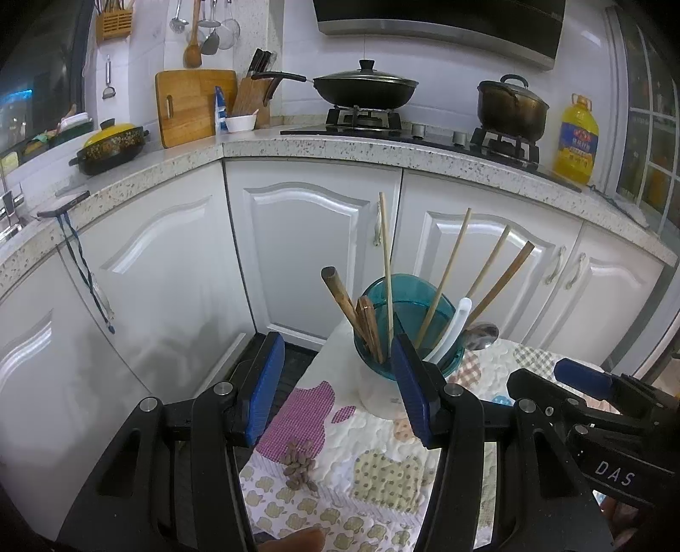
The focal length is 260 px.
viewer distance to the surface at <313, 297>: 0.761 m.
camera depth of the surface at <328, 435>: 0.268 m.
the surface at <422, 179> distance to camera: 0.476 m.
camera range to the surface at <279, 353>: 0.111 m.
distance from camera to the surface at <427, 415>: 0.071 m.
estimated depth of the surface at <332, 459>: 0.243 m.
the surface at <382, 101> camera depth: 0.604 m.
